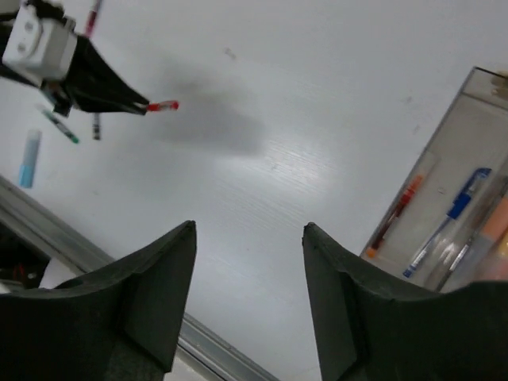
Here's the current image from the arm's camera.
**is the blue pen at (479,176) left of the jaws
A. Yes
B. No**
B.

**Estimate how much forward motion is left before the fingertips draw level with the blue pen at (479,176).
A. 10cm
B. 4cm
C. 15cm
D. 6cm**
C.

